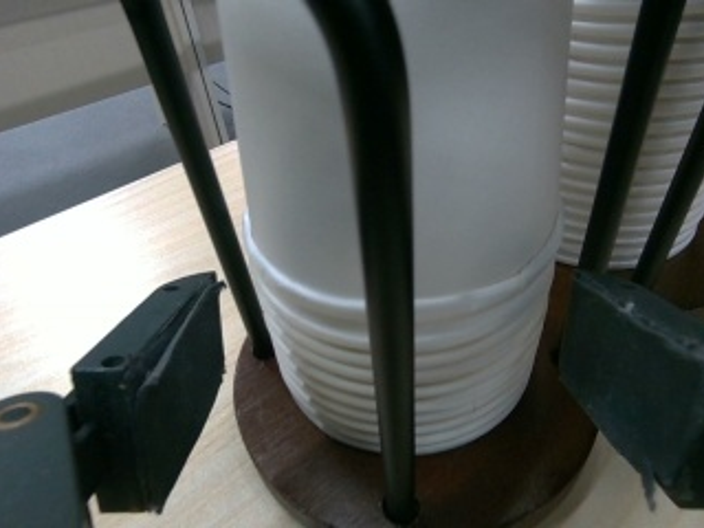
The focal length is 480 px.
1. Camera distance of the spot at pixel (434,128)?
2.7 inches.
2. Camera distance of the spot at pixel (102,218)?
9.4 inches.
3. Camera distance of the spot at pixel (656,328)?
2.8 inches.
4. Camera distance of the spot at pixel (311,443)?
4.9 inches.
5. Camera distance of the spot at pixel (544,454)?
4.6 inches.
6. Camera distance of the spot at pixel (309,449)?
4.9 inches.
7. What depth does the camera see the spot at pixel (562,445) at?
4.7 inches.
